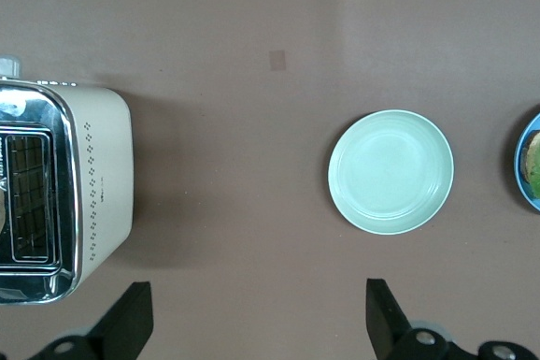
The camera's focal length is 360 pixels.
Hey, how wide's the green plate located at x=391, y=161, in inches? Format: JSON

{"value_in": 7.9}

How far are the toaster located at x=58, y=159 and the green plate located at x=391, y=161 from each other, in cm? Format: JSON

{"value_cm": 45.4}

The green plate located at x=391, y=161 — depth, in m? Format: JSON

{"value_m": 0.576}

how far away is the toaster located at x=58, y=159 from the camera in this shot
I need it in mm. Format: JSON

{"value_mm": 378}

